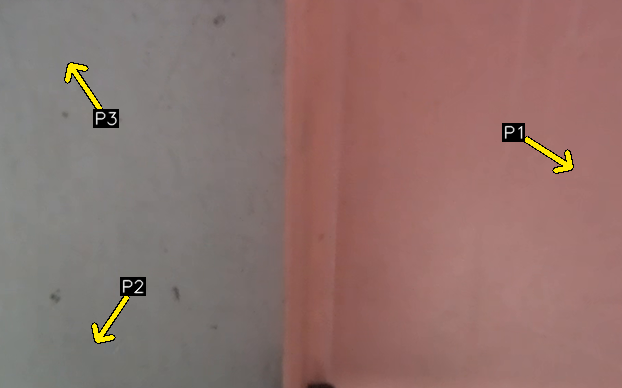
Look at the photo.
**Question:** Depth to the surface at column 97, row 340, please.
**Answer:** 3.6 in

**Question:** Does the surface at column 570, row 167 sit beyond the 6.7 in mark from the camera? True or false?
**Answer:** false

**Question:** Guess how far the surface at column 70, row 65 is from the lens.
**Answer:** 2.8 in

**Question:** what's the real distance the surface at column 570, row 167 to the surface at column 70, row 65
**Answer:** 3.4 in

